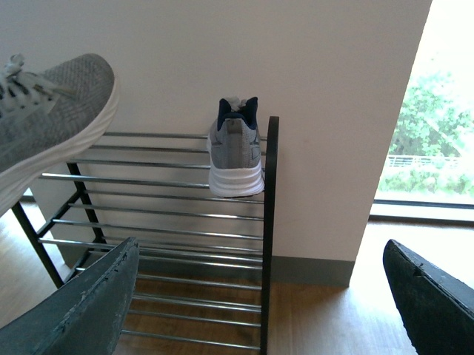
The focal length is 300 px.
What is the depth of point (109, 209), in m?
0.740
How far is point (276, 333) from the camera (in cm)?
78.0
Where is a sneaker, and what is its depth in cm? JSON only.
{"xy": [234, 137], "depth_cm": 37.5}
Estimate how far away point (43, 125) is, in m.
0.296
